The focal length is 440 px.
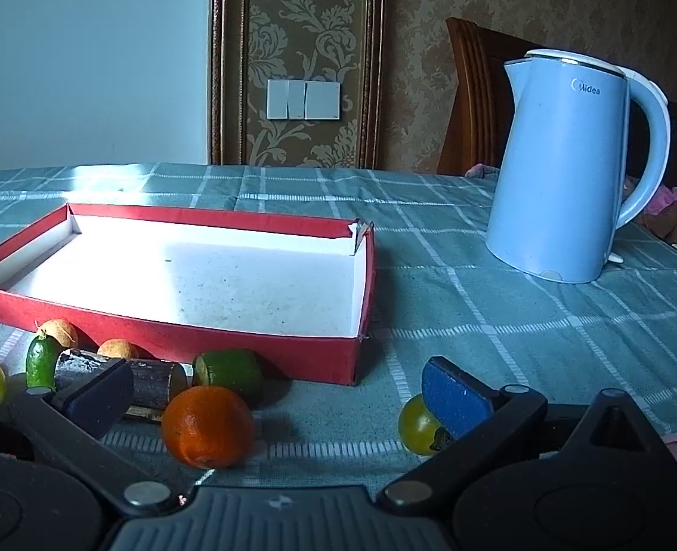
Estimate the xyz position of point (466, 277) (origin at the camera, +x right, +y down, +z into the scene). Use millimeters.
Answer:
(124, 2, 421)

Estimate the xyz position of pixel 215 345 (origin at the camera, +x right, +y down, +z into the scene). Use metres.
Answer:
(-0.072, 0.042, 0.254)

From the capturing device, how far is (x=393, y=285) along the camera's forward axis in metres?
0.394

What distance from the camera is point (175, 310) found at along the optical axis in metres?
0.321

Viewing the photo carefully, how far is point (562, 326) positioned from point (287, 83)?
31.18 inches

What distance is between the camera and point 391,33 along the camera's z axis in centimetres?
101.5

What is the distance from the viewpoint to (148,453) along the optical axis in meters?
0.200

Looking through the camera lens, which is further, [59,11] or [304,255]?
[59,11]

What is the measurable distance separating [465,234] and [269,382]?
13.83 inches

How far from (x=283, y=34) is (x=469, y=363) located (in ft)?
2.753

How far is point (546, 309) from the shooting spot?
1.220 ft

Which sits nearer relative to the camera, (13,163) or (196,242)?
(196,242)

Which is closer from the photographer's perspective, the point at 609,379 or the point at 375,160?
the point at 609,379

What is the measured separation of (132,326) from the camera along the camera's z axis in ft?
0.820

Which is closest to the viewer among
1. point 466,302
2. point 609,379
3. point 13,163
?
point 609,379

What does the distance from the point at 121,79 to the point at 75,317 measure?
777 mm

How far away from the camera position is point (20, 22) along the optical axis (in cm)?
66.8

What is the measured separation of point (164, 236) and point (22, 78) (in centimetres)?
71.1

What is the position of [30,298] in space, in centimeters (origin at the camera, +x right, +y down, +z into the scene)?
(-20.5, 1.8, 24.8)

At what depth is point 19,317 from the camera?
0.259 meters

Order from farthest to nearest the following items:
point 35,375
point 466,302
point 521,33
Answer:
point 521,33 > point 466,302 > point 35,375

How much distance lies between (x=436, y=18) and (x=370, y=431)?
115.6 centimetres

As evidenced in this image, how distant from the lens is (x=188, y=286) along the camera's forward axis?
353 mm
